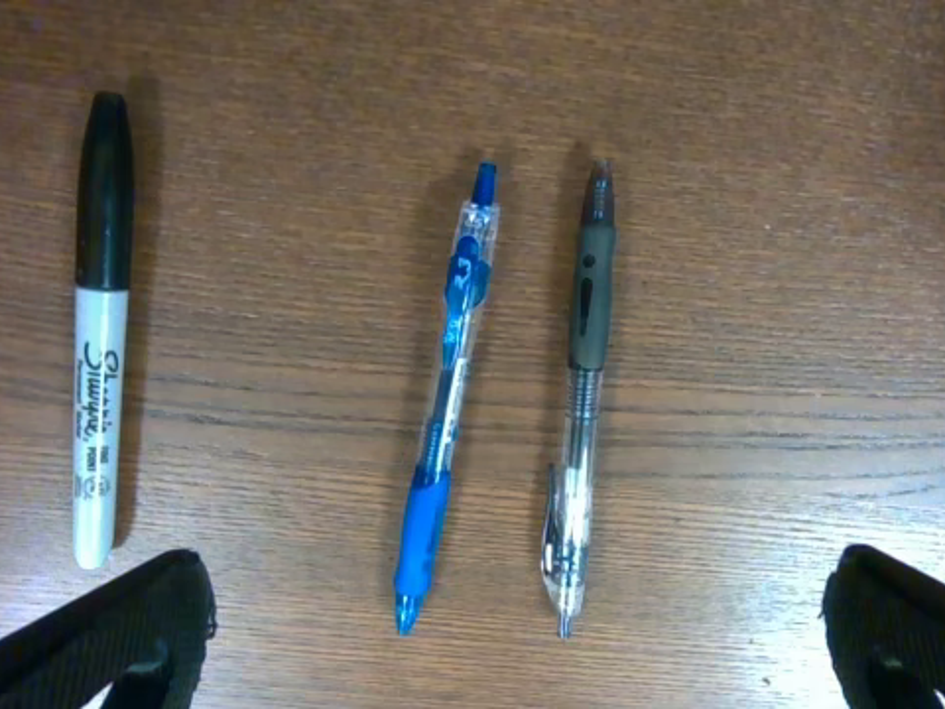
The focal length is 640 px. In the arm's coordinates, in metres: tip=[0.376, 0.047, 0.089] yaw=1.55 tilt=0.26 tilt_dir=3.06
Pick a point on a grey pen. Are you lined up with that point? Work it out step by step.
Grey pen: pixel (571, 475)
Where the gripper would land: (518, 406)
Error right in the picture ~ 0.016 m
Error up in the picture ~ -0.020 m
Picture right, in the arm's axes = (cos(yaw), sin(yaw)) = (cos(1.55), sin(1.55)) = (0.021, 1.000)
Picture up, in the arm's axes = (-sin(yaw), cos(yaw)) = (-1.000, 0.021)
Move = error right * picture right + error up * picture up = 0.016 * (0.021, 1.000) + (-0.020) * (-1.000, 0.021) = (0.020, 0.016) m
New position = tip + move = (0.376, 0.047) + (0.020, 0.016) = (0.396, 0.063) m
Length of the move = sqrt(0.020**2 + 0.016**2) = 0.026 m
Lined up (within 0.02 m)? 0.026 >= 0.02, so no
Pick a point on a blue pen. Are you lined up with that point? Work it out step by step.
Blue pen: pixel (479, 209)
Where the gripper would land: (518, 406)
Error right in the picture ~ -0.011 m
Error up in the picture ~ 0.057 m
Picture right, in the arm's axes = (cos(yaw), sin(yaw)) = (cos(1.55), sin(1.55)) = (0.021, 1.000)
Picture up, in the arm's axes = (-sin(yaw), cos(yaw)) = (-1.000, 0.021)
Move = error right * picture right + error up * picture up = -0.011 * (0.021, 1.000) + 0.057 * (-1.000, 0.021) = (-0.057, -0.010) m
New position = tip + move = (0.376, 0.047) + (-0.057, -0.010) = (0.319, 0.037) m
Length of the move = sqrt((-0.057)**2 + (-0.010)**2) = 0.058 m
Lined up (within 0.02 m)? 0.058 >= 0.02, so no
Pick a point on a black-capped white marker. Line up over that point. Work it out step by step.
Black-capped white marker: pixel (103, 219)
Where the gripper would land: (518, 406)
Error right in the picture ~ -0.109 m
Error up in the picture ~ 0.054 m
Picture right, in the arm's axes = (cos(yaw), sin(yaw)) = (cos(1.55), sin(1.55)) = (0.021, 1.000)
Picture up, in the arm's axes = (-sin(yaw), cos(yaw)) = (-1.000, 0.021)
Move = error right * picture right + error up * picture up = -0.109 * (0.021, 1.000) + 0.054 * (-1.000, 0.021) = (-0.056, -0.108) m
New position = tip + move = (0.376, 0.047) + (-0.056, -0.108) = (0.320, -0.061) m
Length of the move = sqrt((-0.056)**2 + (-0.108)**2) = 0.122 m
Already lined up (within 0.02 m)? 0.122 >= 0.02, so no
